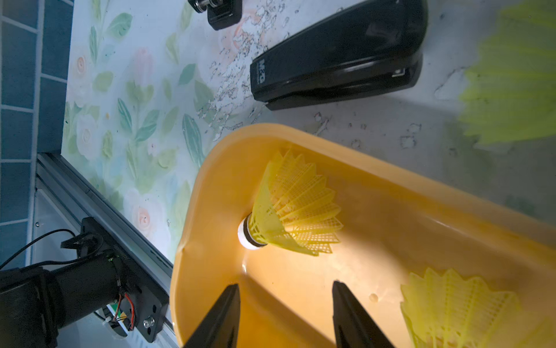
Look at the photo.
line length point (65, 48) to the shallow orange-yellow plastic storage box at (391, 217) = 57 centimeters
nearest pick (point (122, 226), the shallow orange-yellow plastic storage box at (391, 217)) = the shallow orange-yellow plastic storage box at (391, 217)
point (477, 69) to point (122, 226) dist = 39 centimeters
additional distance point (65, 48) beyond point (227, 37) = 17 centimeters
